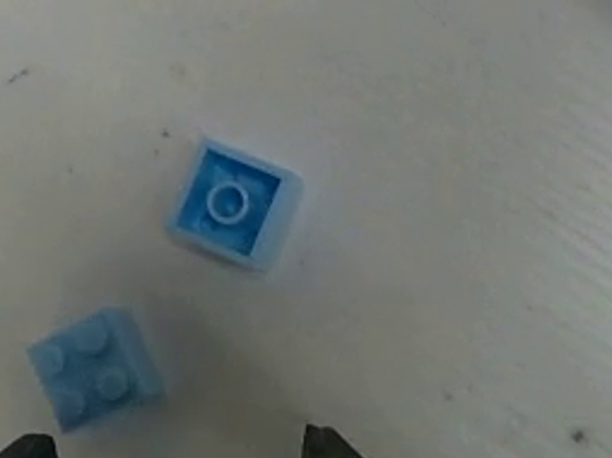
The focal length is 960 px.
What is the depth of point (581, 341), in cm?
14.3
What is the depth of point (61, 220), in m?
0.164
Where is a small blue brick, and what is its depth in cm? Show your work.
Location: (97, 370)
Edges: (44, 392), (143, 347)
Size in the image = sqrt((143 - 44)^2 + (392 - 347)^2) = 109 px
Actual size ≈ 1.8 cm
Distance from the camera = focal length * actual size / size in the image = 960 * 1.8 / 109 = 15.9 cm
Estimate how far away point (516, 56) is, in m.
0.145
